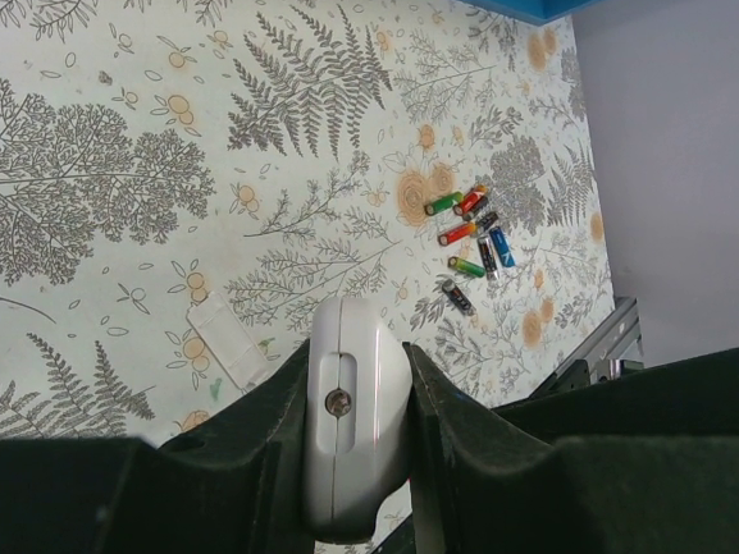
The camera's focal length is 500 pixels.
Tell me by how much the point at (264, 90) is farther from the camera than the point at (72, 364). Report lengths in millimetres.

79 mm

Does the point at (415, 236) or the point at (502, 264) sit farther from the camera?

the point at (502, 264)

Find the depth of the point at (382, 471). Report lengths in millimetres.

91 mm

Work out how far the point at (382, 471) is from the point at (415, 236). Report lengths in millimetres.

323 mm

